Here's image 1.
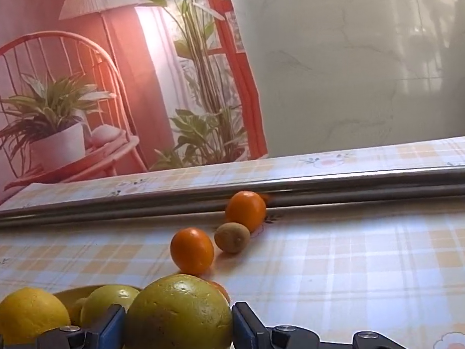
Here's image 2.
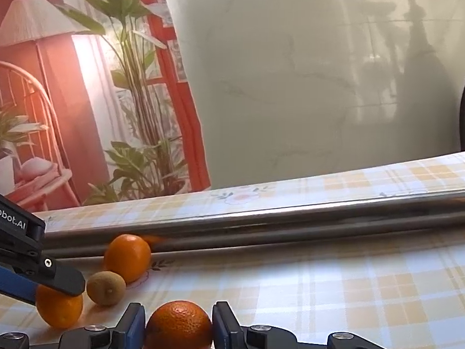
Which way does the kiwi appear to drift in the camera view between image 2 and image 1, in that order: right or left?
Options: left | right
right
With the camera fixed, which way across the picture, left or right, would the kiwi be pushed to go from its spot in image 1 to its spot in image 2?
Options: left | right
left
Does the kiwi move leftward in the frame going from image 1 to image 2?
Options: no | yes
yes
